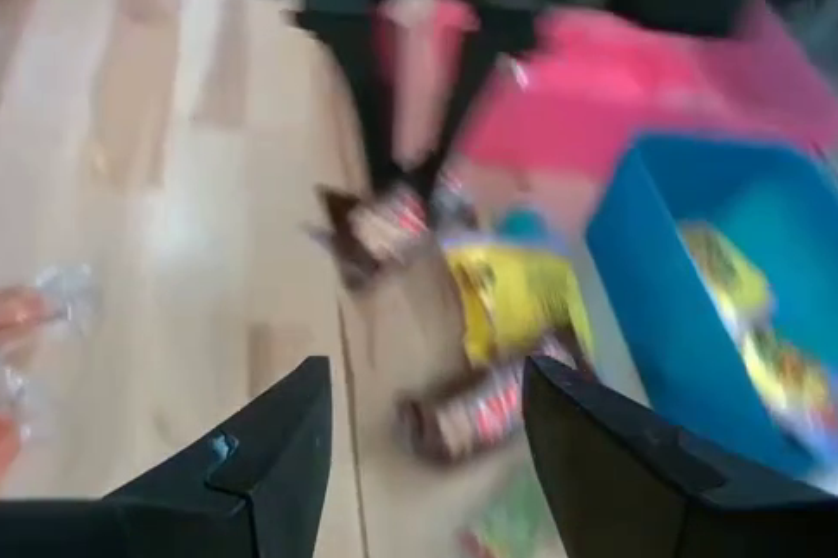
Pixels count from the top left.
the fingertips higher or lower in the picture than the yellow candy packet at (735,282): lower
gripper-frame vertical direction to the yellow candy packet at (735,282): down
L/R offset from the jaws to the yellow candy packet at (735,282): right 19.1 centimetres
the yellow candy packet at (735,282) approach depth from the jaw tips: 21.4 centimetres
